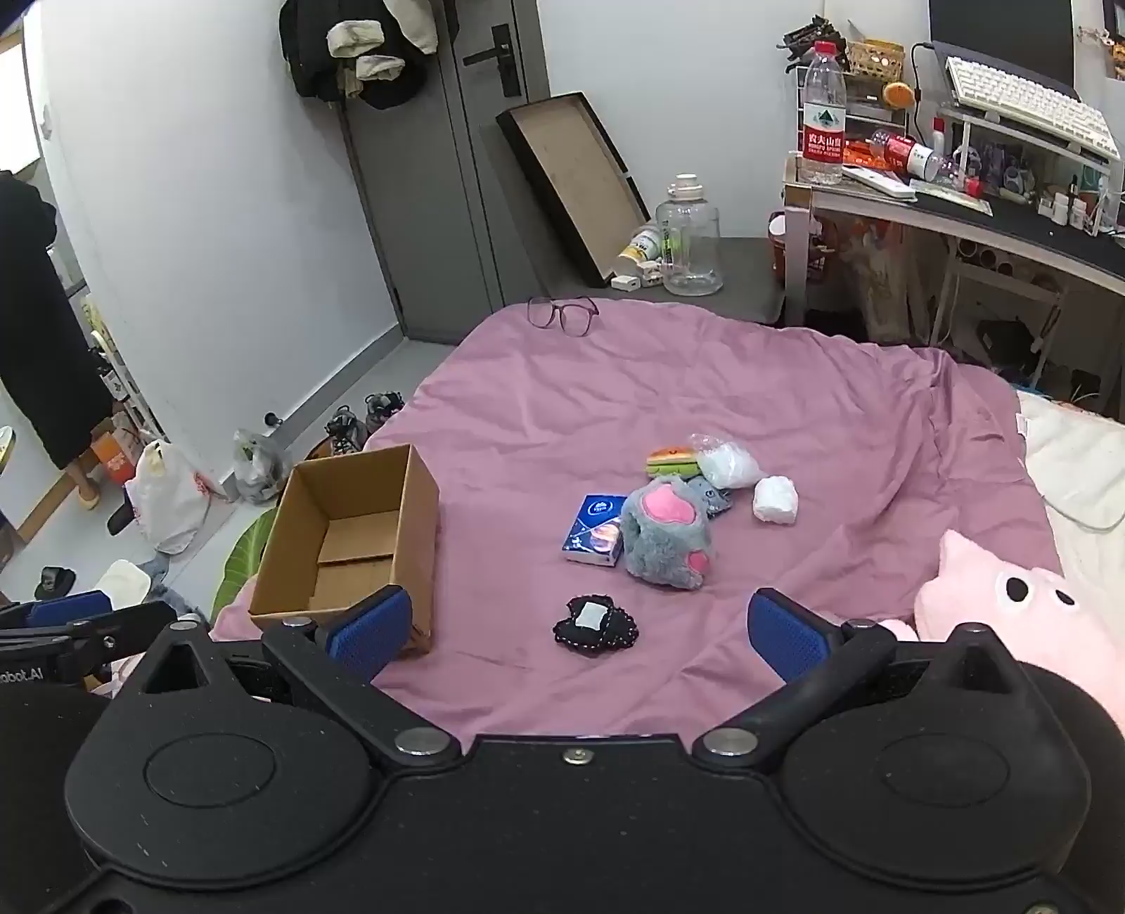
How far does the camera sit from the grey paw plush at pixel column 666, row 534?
430 mm
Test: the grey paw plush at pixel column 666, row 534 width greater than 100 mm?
no
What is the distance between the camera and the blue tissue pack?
503 mm
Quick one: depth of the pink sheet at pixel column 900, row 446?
537 mm
